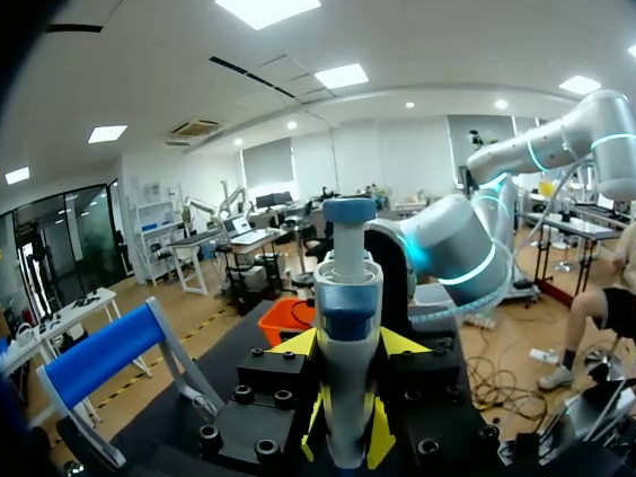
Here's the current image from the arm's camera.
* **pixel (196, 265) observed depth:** 3.0 meters
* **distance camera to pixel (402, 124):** 4.6 meters
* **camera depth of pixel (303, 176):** 5.7 meters
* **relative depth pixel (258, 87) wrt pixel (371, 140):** -2.2 meters
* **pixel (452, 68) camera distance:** 2.1 meters
